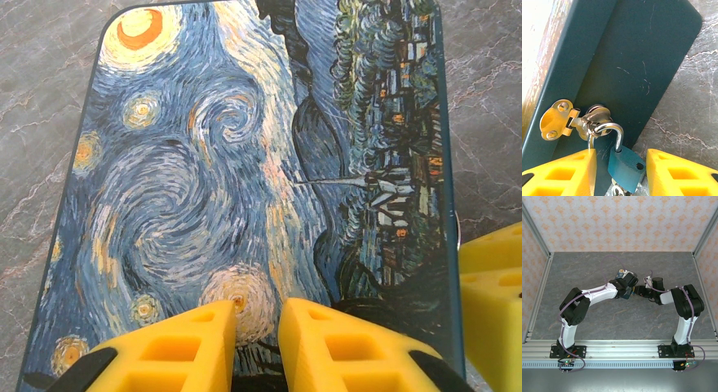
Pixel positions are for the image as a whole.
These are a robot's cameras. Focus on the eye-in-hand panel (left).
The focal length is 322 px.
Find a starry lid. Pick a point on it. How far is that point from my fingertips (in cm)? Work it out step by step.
Where the fingertips would meet: at (261, 315), depth ≈ 9.4 cm
Starry lid: at (203, 164), depth ≈ 10.9 cm
Forward = object depth - fingertip depth = 10.9 - 9.4 = 1.5 cm
Right of the fingertips ≈ -1.9 cm
Down from the fingertips ≈ -4.6 cm
Distance = sqrt(forward^2 + right^2 + down^2) = sqrt(1.5^2 + (-1.9)^2 + (-4.6)^2) = 5.2 cm
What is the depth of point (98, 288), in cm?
10.5
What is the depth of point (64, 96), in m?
0.201
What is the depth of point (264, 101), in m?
0.111
